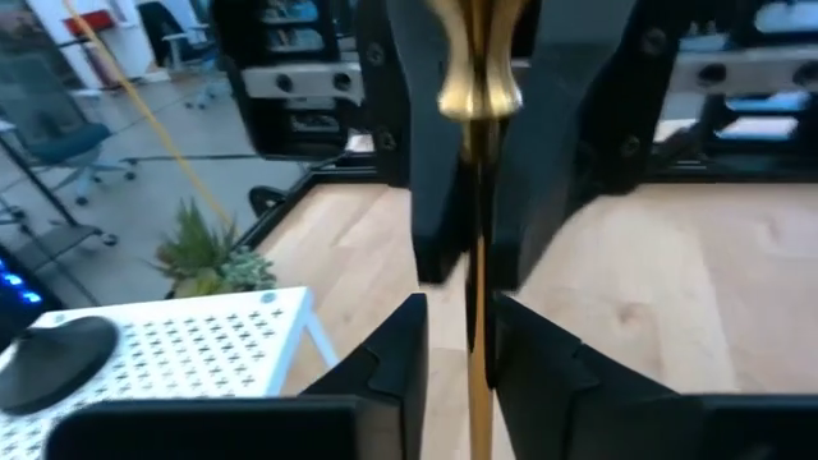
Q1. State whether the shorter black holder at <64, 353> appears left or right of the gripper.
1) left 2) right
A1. 1

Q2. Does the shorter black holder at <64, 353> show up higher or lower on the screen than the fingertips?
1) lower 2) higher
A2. 1

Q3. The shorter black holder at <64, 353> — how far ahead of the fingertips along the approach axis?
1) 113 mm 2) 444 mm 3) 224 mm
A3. 1

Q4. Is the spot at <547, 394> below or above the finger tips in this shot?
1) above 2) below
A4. 2

